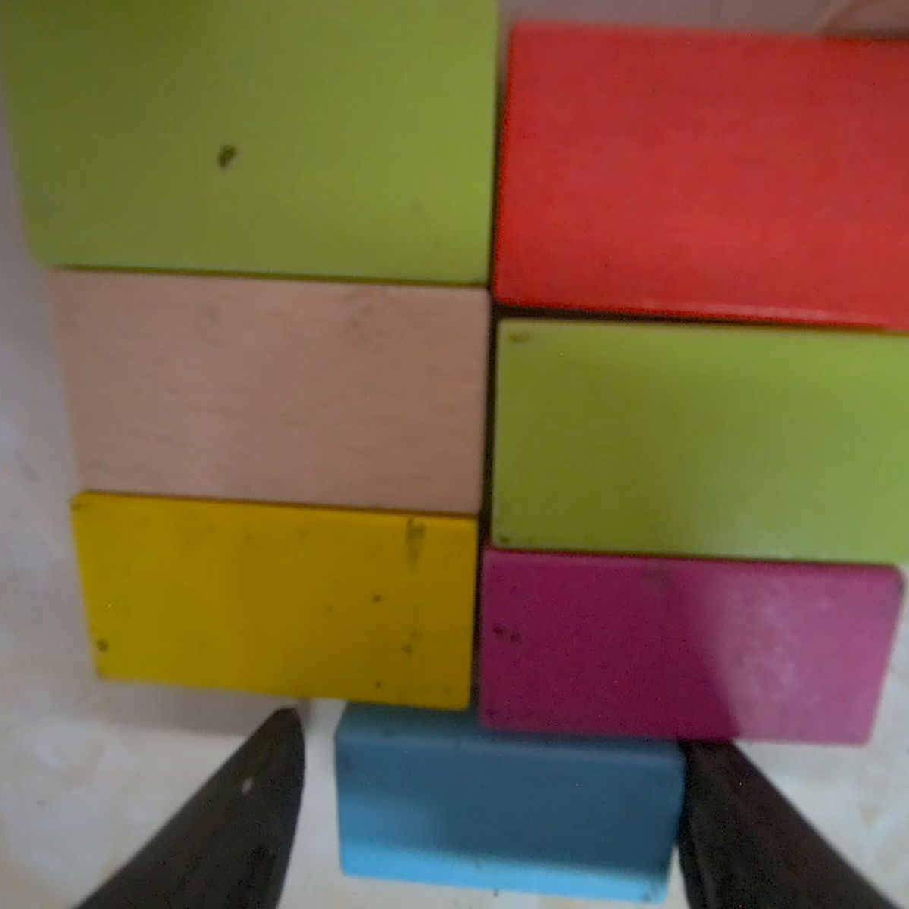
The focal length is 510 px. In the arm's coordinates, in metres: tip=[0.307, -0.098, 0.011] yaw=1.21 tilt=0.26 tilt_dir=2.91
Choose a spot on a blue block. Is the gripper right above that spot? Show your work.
Blue block: pixel (501, 803)
Going straight down, the gripper lands at: (482, 738)
Error right in the picture ≈ 0.004 m
Error up in the picture ≈ -0.001 m
Picture right, in the arm's axes = (cos(yaw), sin(yaw)) = (cos(1.21), sin(1.21)) = (0.353, 0.936)
Picture up, in the arm's axes = (-sin(yaw), cos(yaw)) = (-0.936, 0.353)
Move = error right × picture right + error up × picture up = 0.004 × (0.353, 0.936) + (-0.001) × (-0.936, 0.353) = (0.002, 0.003) m
New position = tip + move = (0.307, -0.098) + (0.002, 0.003) = (0.309, -0.095) m
Length of the move = √(0.002² + 0.003²) = 0.004 m
Lined up (within 0.02 m)? 0.004 < 0.02, so yes
